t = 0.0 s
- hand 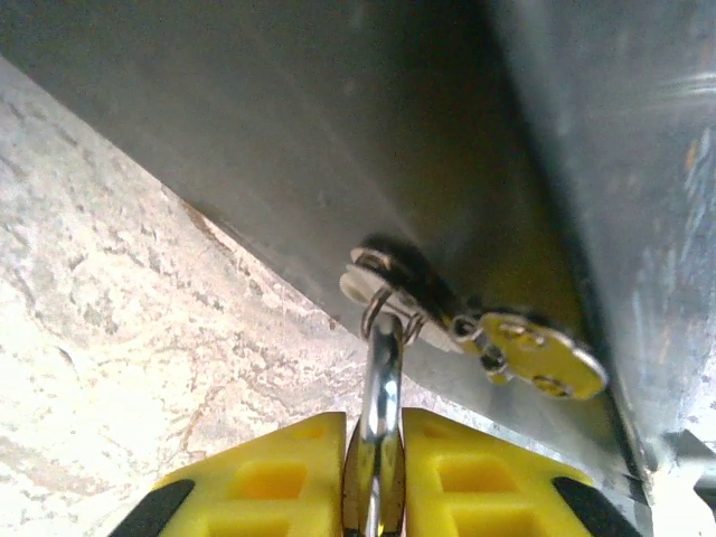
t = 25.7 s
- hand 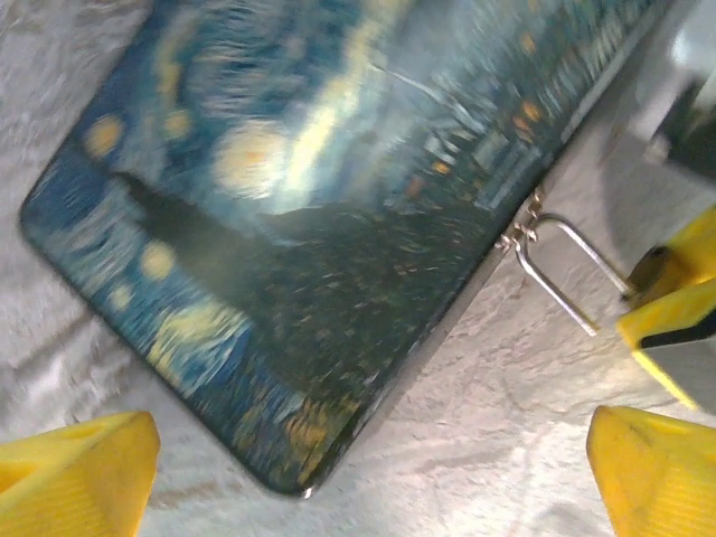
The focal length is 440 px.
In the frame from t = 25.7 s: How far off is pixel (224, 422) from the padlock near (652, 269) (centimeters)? 17.2
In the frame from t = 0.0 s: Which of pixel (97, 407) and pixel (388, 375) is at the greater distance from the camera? pixel (97, 407)
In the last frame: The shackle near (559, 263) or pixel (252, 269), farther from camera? shackle near (559, 263)
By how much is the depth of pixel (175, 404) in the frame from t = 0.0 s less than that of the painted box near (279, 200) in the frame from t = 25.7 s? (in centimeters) 5.2
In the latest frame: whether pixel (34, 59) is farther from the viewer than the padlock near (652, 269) yes
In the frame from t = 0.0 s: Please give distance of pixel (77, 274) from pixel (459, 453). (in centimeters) 7.7
